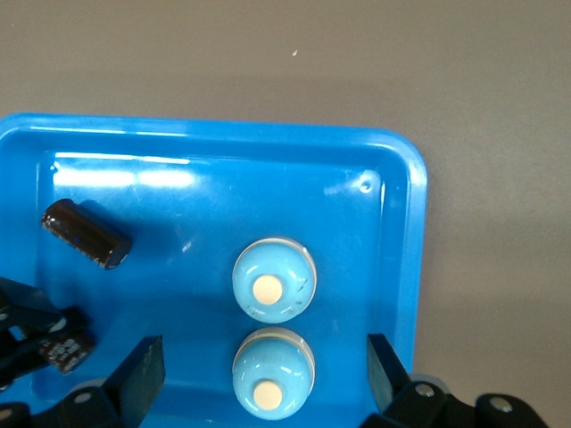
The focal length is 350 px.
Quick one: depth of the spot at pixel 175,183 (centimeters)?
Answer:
Looks like 27.6 cm.
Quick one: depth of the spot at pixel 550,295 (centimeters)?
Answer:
Looks like 25.9 cm.
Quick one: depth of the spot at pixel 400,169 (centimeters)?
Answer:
Looks like 23.8 cm.
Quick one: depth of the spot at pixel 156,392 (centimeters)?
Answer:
Looks like 14.1 cm.
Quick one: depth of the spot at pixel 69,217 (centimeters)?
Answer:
Looks like 26.0 cm.
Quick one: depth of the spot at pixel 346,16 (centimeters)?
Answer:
Looks like 26.1 cm.
